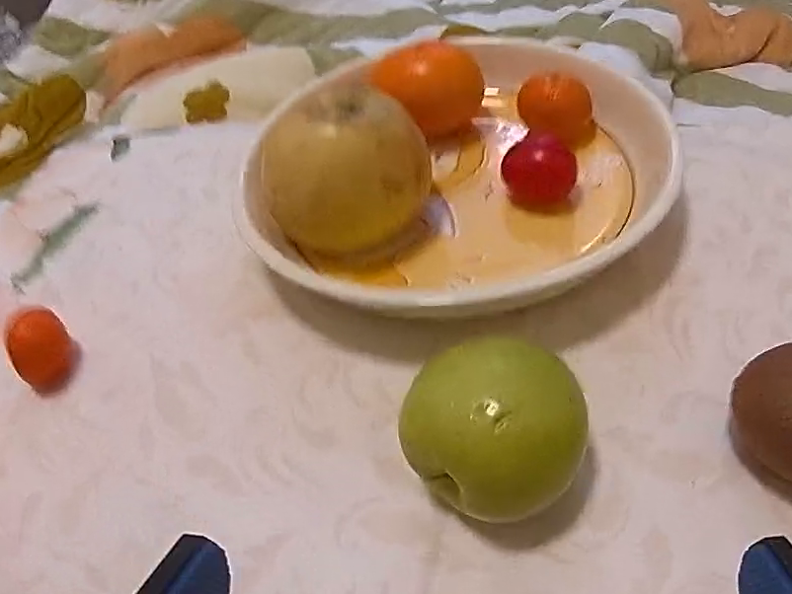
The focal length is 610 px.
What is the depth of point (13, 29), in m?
0.934
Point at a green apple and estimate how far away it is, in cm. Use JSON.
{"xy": [493, 421], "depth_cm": 15.8}
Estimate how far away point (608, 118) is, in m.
0.284
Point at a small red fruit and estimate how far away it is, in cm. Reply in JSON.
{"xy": [537, 168], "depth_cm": 24.5}
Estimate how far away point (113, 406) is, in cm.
22.5
